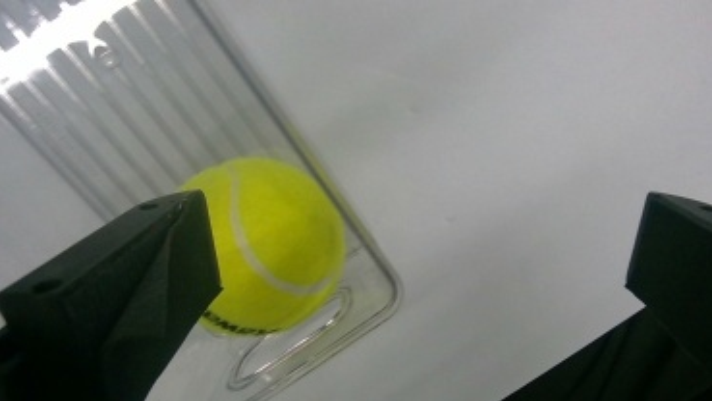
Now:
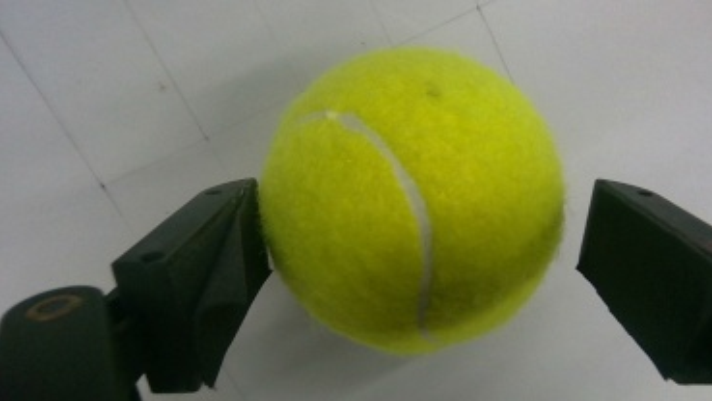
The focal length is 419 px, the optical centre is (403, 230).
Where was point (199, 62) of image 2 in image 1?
out of view
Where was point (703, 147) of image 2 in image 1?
out of view
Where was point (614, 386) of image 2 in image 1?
out of view
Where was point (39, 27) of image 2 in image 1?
out of view
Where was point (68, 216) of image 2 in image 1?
out of view
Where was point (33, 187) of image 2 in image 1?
out of view
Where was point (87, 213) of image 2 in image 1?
out of view
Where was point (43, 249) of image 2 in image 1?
out of view
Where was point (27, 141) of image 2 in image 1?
out of view
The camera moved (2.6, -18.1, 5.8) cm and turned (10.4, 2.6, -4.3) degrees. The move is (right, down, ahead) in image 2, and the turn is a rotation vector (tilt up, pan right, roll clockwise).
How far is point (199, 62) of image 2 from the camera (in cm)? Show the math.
In image 1: out of view, so can't triangulate
Depth by eye ≈ 11.4 cm
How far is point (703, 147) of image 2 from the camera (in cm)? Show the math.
In image 1: out of view, so can't triangulate
Depth by eye ≈ 15.2 cm
